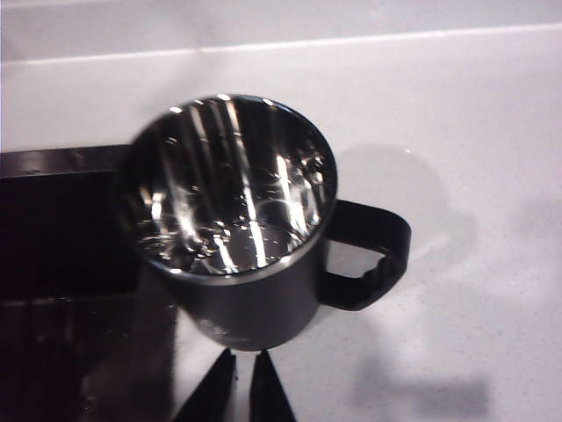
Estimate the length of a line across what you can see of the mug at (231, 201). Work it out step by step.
True size ≈ 12.6 cm
Edges: (155, 120), (331, 306)
Size in pixels = sqrt((331 - 155)^2 + (306 - 120)^2) = 256 px
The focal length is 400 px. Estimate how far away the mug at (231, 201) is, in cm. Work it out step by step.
Depth = focal length * true size / size in pixels = 400 * 12.6 / 256 = 19.7 cm
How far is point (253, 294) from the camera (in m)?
0.141
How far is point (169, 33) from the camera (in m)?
0.342
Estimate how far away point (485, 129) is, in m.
0.301
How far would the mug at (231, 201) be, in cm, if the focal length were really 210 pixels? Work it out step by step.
Depth = focal length * true size / size in pixels = 210 * 12.6 / 256 = 10.3 cm
